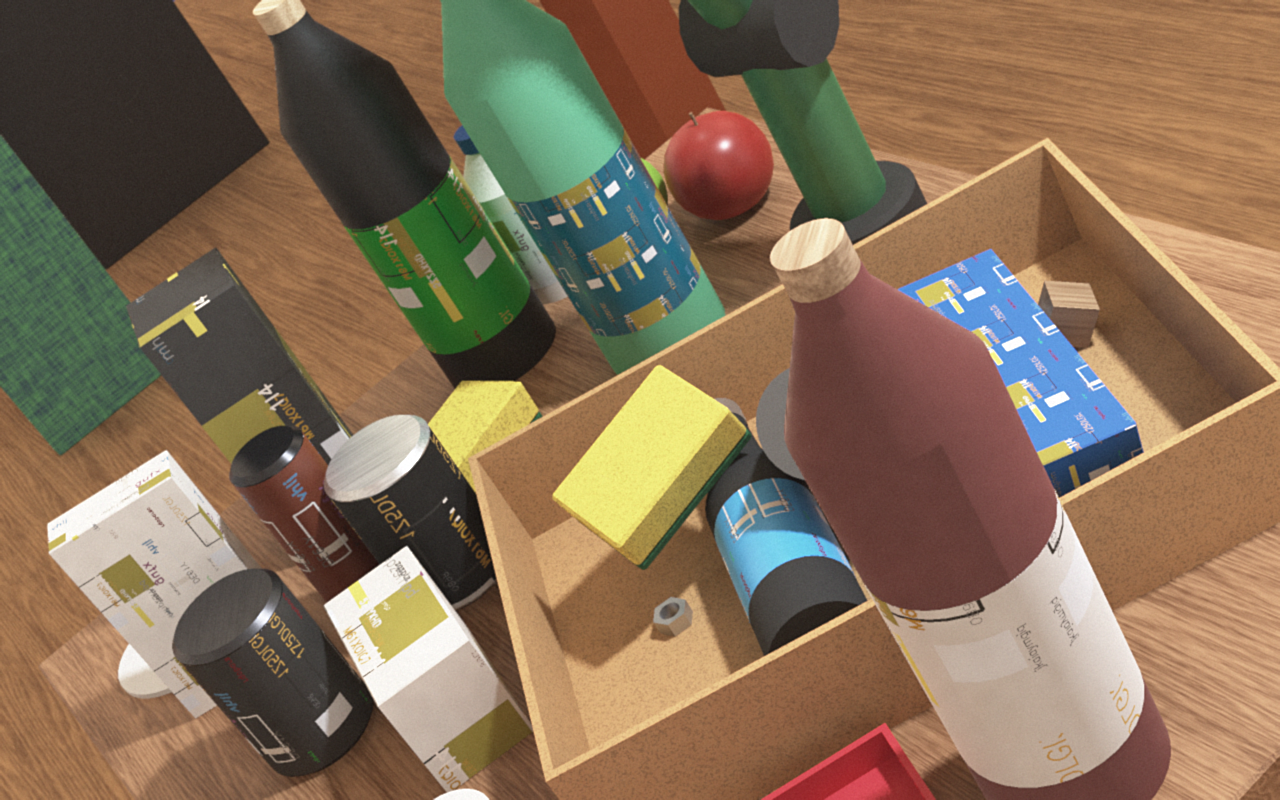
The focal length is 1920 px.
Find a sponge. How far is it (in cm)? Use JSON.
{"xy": [652, 466], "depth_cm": 105.1}
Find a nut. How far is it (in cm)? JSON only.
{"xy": [673, 616], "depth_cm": 107.1}
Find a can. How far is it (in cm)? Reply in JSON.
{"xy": [300, 508], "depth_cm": 117.2}
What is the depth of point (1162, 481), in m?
0.907
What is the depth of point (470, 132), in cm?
120.1
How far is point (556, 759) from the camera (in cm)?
94.4
